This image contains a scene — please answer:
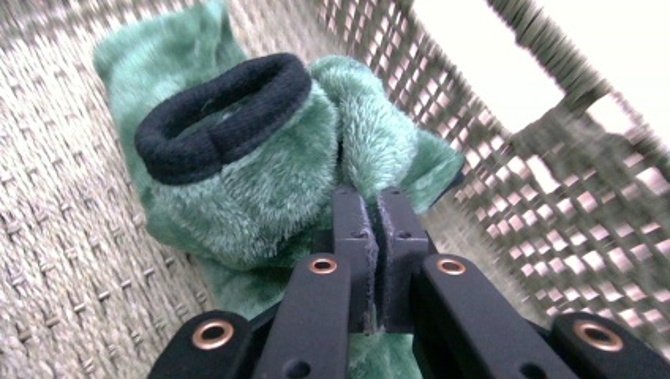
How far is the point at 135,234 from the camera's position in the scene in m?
0.178

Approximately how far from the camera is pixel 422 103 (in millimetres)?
200

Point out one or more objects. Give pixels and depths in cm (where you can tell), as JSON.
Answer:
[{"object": "black knit cuff", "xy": [225, 119]}, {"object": "green fleece garment", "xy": [261, 196], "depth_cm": 11.2}]

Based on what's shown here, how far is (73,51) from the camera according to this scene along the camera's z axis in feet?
0.665

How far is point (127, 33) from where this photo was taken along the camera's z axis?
6.48 inches

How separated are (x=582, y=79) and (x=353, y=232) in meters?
0.103

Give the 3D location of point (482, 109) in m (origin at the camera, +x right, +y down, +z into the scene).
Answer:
(0.072, -0.039, 0.167)

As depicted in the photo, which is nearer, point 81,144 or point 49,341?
point 49,341

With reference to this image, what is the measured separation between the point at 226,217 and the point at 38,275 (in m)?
0.116

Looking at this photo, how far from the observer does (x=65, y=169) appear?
0.181 metres

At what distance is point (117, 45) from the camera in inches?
6.41

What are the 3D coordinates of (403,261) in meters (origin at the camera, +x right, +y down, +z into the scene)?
(0.016, 0.017, 0.080)

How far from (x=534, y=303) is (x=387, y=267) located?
16.9 cm

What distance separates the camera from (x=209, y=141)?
0.324ft

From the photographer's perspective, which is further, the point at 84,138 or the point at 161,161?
the point at 84,138

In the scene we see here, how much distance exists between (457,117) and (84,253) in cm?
20.3

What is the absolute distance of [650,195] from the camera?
0.400 feet
